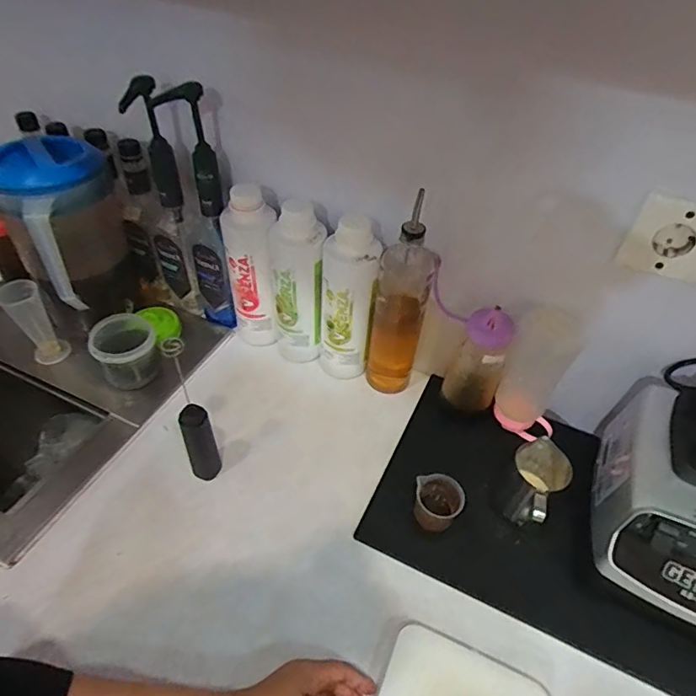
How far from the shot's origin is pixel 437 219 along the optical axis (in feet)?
2.07

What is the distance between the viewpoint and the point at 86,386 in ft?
2.61

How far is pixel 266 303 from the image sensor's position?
76.4 cm

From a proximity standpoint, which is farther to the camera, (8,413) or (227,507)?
(8,413)

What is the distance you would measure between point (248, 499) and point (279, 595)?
126 mm

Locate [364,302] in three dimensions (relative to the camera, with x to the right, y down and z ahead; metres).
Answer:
(0.023, -0.062, 0.680)

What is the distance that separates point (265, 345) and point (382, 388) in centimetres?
21.0

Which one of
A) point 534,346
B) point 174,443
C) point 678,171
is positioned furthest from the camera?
point 174,443

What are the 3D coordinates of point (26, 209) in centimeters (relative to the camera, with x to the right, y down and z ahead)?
(-39.4, -17.0, 60.4)

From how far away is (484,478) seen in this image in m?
0.69

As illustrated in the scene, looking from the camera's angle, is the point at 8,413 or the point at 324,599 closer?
the point at 324,599

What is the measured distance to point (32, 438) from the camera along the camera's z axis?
3.390 feet

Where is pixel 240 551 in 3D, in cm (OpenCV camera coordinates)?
(-12.7, 24.1, 58.5)

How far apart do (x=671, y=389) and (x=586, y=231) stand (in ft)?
0.69

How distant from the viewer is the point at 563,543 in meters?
0.61

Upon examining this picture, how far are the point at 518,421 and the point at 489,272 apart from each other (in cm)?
21.1

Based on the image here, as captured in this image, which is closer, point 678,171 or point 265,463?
point 678,171

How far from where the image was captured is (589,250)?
1.862 ft

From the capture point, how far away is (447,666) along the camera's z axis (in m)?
0.48

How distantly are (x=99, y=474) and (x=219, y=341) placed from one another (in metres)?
0.27

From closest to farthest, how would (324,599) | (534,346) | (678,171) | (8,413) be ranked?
(678,171), (324,599), (534,346), (8,413)

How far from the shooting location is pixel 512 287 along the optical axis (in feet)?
2.11

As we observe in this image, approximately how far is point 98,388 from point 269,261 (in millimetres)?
360
